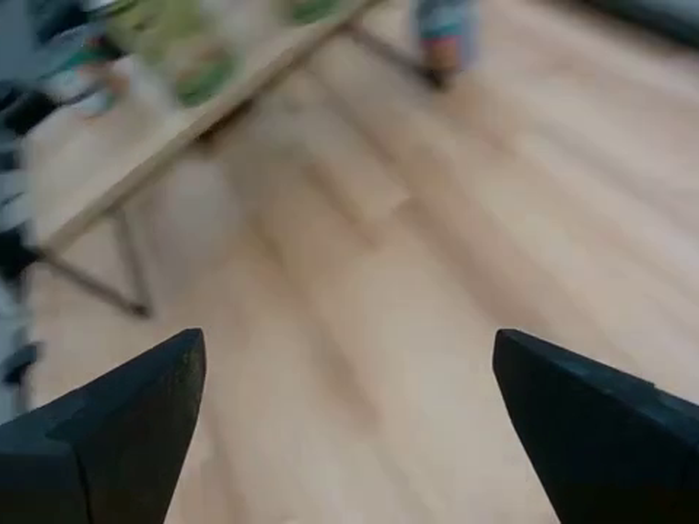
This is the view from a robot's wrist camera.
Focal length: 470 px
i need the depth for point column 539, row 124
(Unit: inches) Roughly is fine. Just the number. 17
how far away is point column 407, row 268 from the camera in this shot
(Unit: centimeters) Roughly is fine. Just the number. 41
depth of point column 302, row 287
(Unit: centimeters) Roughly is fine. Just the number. 44
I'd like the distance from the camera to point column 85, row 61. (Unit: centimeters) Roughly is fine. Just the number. 42
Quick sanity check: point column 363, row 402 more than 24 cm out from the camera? yes
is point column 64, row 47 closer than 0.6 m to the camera yes
